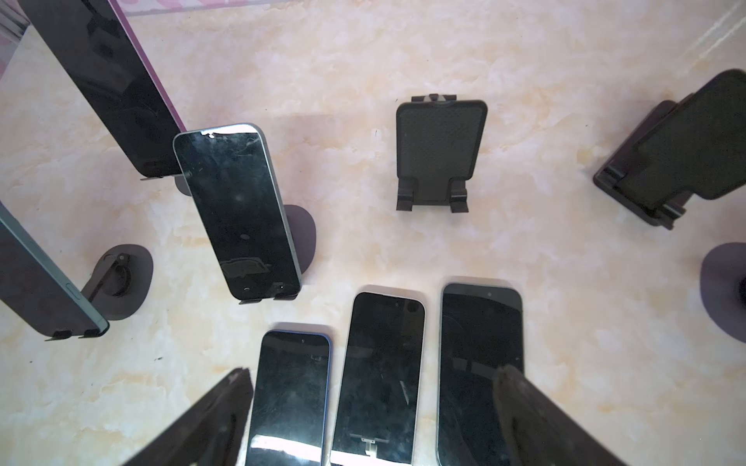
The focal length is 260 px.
1. Hey, quick one: is the propped phone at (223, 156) or the round-based stand at (115, 290) closer to the gripper's fingertips?
the propped phone
2. If the robot picked up the black folding phone stand at (439, 125) and set it down at the round-based stand at (115, 290), would the object move farther from the camera or closer to the camera?
farther
3. The black folding phone stand at (439, 125) is fixed in place; which horizontal direction should the propped phone be shifted to reach it?
right
4. On screen, is the black folding phone stand at (439, 125) positioned down or up compared with the round-based stand at (115, 290)?
up
